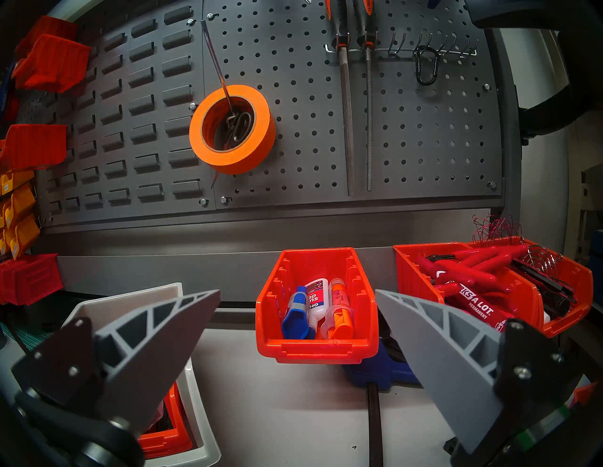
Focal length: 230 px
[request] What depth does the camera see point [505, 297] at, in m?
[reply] 0.189 metres
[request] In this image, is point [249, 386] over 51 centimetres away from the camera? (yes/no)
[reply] no
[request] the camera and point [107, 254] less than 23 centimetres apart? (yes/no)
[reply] no
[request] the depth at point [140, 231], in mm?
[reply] 506 millimetres
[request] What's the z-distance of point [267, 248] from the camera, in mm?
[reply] 486 millimetres
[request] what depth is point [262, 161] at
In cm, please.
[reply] 31.6 centimetres
